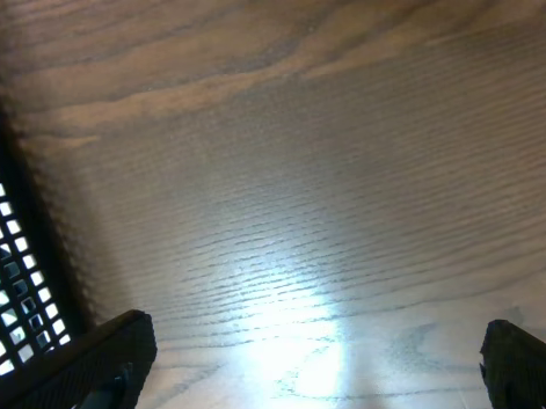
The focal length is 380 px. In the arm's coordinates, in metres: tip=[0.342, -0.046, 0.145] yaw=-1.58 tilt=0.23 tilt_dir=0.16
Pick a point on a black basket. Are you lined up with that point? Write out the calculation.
Black basket: at (15, 316)
Spot straight below the gripper: (326, 213)
Gap right in the image ~ -0.182 m
Gap up in the image ~ -0.056 m
Image right, in the arm's axes = (cos(yaw), sin(yaw)) = (cos(-1.58), sin(-1.58)) = (-0.009, -1.000)
Image up, in the arm's axes = (-sin(yaw), cos(yaw)) = (1.000, -0.009)
Move = gap right * image right + gap up * image up = -0.182 * (-0.009, -1.000) + (-0.056) * (1.000, -0.009) = (-0.054, 0.183) m
New position = tip + move = (0.342, -0.046) + (-0.054, 0.183) = (0.288, 0.137) m
Distance to move = sqrt((-0.054)**2 + 0.183**2) = 0.191 m
Lined up (within 0.02 m)? 0.191 >= 0.02, so no
